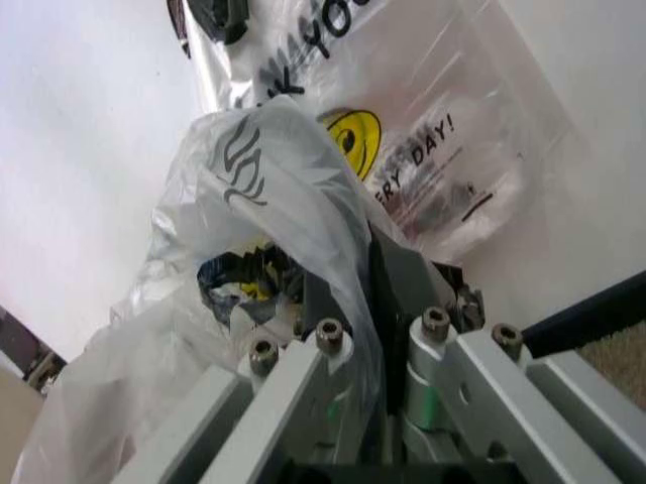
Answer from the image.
Operator: i need the depth for the point at x=38, y=55
Robot: Around 43 cm.
Operator: Which one is more in the foreground, the point at x=173, y=23 or the point at x=208, y=272?
Robot: the point at x=208, y=272
Operator: Say the depth of the point at x=456, y=393.
Robot: It's 8 cm away.
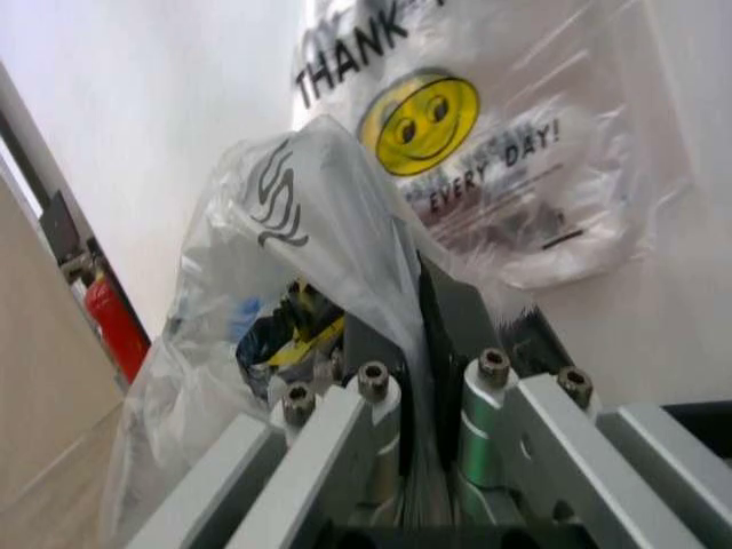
Operator: i need the depth for the point at x=536, y=485
Robot: Around 7 cm.
Operator: Which one is more in the foreground, the point at x=554, y=398 or the point at x=689, y=237?
Robot: the point at x=554, y=398
Operator: Say the depth of the point at x=70, y=249.
Robot: It's 315 cm away.
